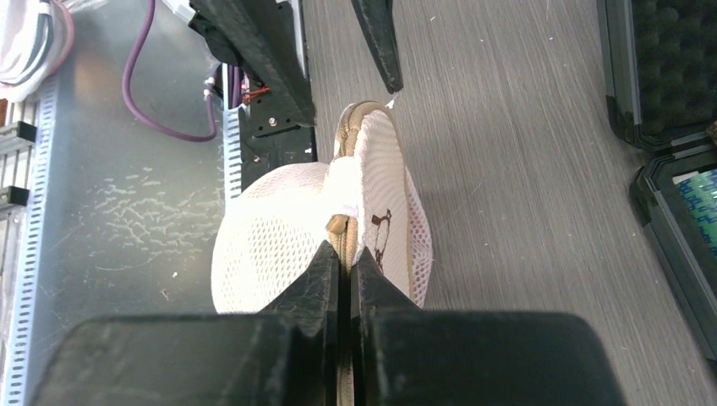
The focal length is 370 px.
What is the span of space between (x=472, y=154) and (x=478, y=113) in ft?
0.158

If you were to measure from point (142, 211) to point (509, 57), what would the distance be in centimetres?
51.9

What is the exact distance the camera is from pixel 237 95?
0.514m

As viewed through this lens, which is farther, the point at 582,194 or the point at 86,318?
the point at 86,318

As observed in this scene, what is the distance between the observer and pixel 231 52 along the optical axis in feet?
1.298

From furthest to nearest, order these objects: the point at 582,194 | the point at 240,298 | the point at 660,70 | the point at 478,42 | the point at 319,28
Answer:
the point at 319,28, the point at 478,42, the point at 582,194, the point at 660,70, the point at 240,298

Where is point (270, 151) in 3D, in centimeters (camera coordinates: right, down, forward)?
(-10.8, -7.2, 47.4)

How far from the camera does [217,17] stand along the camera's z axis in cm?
11.1

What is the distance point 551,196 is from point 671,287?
12.3cm

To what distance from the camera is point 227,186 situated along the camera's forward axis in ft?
1.583

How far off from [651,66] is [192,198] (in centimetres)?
51.3

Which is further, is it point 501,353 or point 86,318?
point 86,318

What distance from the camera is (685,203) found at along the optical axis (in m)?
0.289

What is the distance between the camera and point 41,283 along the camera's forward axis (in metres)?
0.545

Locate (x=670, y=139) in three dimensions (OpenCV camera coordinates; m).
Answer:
(0.260, -0.055, 0.297)

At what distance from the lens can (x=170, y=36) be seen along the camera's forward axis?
0.584m

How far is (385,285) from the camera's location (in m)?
0.098

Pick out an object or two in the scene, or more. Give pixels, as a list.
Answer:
- white mesh laundry bag (278, 237)
